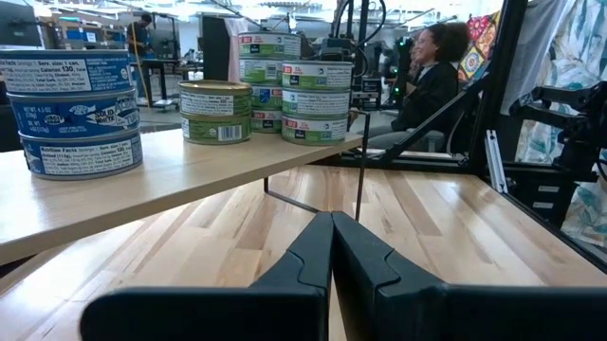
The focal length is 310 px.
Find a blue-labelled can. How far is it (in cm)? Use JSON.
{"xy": [70, 116], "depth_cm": 22.1}
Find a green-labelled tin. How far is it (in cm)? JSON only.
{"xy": [207, 129], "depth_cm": 34.0}
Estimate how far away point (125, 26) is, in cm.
442.6
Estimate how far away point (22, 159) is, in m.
0.272
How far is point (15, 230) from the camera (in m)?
0.168
